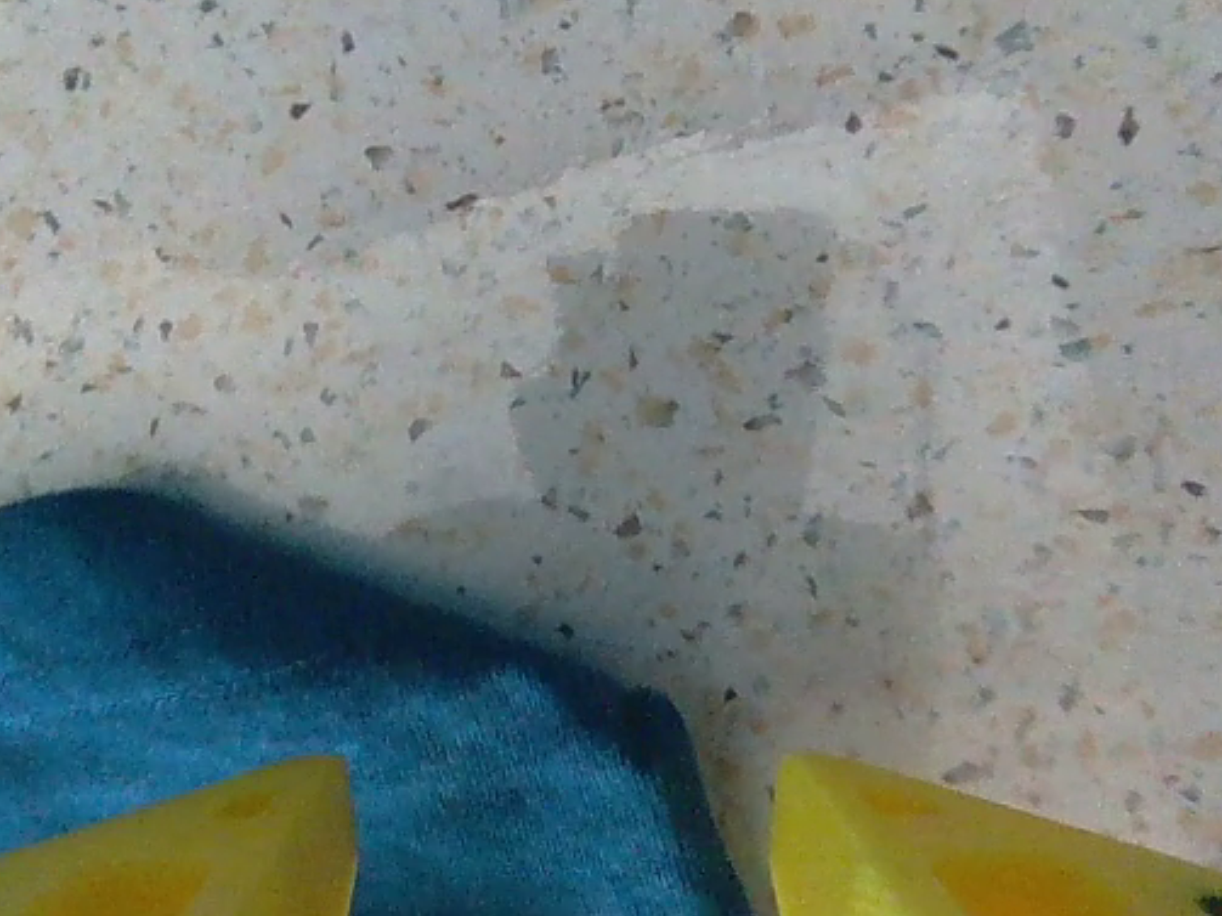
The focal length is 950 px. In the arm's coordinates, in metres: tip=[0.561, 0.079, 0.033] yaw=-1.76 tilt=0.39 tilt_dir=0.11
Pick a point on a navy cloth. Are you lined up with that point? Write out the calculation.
Navy cloth: at (27, 671)
Where the gripper would land: (574, 754)
Gap right in the image ≈ -0.065 m
Gap up in the image ≈ 0.007 m
Image right, in the arm's axes = (cos(yaw), sin(yaw)) = (cos(-1.76), sin(-1.76)) = (-0.188, -0.982)
Image up, in the arm's axes = (-sin(yaw), cos(yaw)) = (0.982, -0.188)
Move = gap right × image right + gap up × image up = -0.065 × (-0.188, -0.982) + 0.007 × (0.982, -0.188) = (0.019, 0.063) m
Goal = tip + move = (0.561, 0.079) + (0.019, 0.063) = (0.580, 0.142) m
Distance to move = √(0.019² + 0.063²) = 0.066 m
Lined up (within 0.02 m)? 0.066 ≥ 0.02, so no
